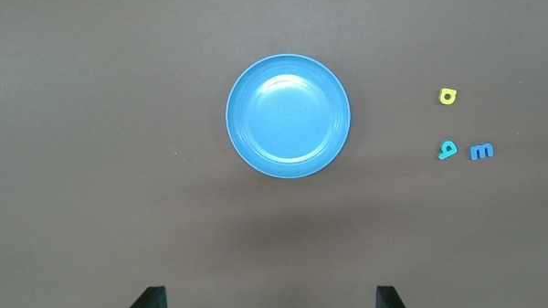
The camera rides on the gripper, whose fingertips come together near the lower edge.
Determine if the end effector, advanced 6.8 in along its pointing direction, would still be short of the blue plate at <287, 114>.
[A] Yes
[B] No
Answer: A
